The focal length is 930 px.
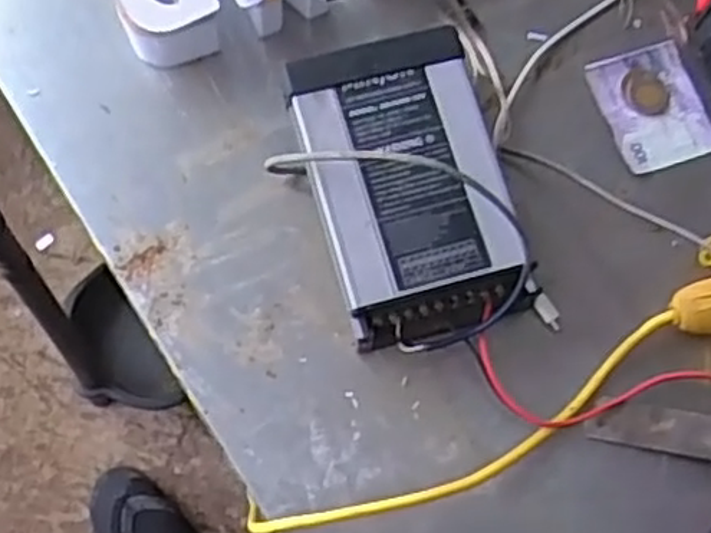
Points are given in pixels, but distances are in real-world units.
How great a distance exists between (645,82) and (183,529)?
2.901ft

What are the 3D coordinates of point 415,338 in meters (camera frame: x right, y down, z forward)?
(0.036, 0.043, 0.551)

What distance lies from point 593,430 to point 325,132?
9.42 inches

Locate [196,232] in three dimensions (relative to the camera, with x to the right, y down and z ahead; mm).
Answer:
(-100, -22, 581)

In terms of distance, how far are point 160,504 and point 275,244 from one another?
772 mm

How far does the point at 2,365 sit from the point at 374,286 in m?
0.946

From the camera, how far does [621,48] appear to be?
25.24 inches

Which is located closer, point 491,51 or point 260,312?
point 260,312

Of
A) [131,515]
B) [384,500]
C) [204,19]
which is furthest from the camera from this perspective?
[131,515]

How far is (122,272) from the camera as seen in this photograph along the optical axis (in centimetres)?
57.2

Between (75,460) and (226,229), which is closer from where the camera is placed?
(226,229)

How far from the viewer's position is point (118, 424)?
1.278 m

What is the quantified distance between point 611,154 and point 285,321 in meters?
0.246

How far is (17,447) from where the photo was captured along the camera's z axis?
1273mm

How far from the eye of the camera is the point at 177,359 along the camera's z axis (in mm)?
555

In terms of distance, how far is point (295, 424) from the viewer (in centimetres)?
54.5

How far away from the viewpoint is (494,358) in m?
0.563

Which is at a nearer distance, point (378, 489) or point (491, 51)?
point (378, 489)

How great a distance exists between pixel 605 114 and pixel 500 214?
142 millimetres

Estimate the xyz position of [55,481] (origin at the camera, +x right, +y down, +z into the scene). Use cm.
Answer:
(-41.1, 29.5, 126.1)

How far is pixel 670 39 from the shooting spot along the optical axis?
0.643m

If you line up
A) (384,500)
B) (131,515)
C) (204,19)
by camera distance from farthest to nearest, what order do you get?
(131,515), (204,19), (384,500)

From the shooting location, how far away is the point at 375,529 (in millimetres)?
527
